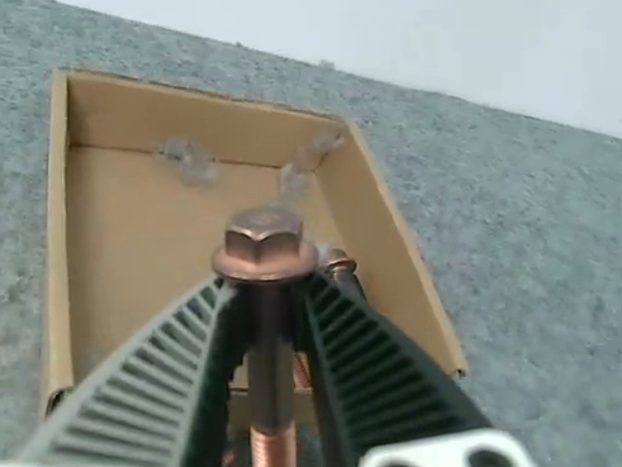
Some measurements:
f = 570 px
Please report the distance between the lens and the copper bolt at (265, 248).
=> Looks like 11.9 cm.
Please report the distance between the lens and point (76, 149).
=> Looks like 33.2 cm.
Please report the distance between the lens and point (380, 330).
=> Looks like 10.4 cm.
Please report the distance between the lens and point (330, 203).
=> Looks like 38.1 cm.
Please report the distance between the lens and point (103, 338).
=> Looks like 27.1 cm.
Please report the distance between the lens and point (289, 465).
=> Looks like 14.0 cm.
